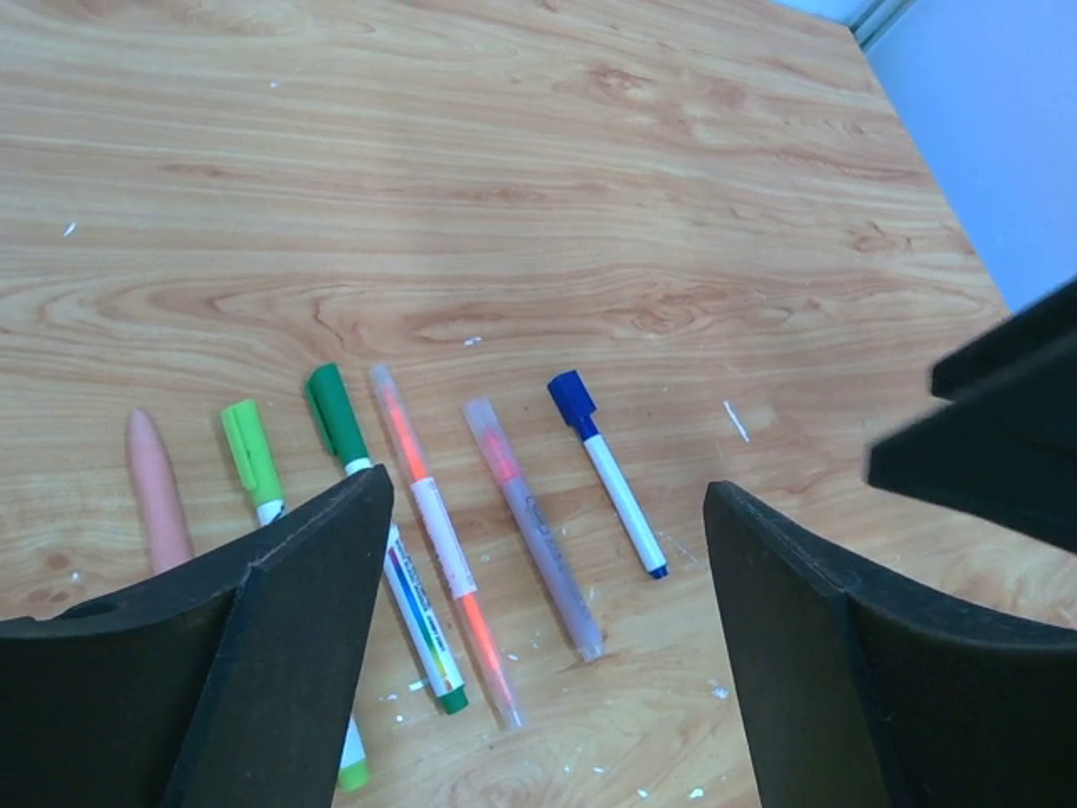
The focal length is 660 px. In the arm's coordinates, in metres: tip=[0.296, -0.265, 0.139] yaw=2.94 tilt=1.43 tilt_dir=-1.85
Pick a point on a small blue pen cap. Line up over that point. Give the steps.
Small blue pen cap: pixel (566, 388)
Going straight down, the gripper lands at: (408, 604)
Error right in the picture ≈ 0.060 m
Error up in the picture ≈ 0.107 m
Picture right, in the arm's axes = (cos(yaw), sin(yaw)) = (cos(2.94), sin(2.94)) = (-0.980, 0.200)
Picture up, in the arm's axes = (-sin(yaw), cos(yaw)) = (-0.200, -0.980)
Move = error right * picture right + error up * picture up = 0.060 * (-0.980, 0.200) + 0.107 * (-0.200, -0.980) = (-0.080, -0.093) m
Target = tip + move = (0.296, -0.265) + (-0.080, -0.093) = (0.216, -0.358) m
Distance to move = sqrt((-0.080)^2 + (-0.093)^2) = 0.123 m
Lined up to begin with (within 0.02 m)? 0.123 >= 0.02, so no
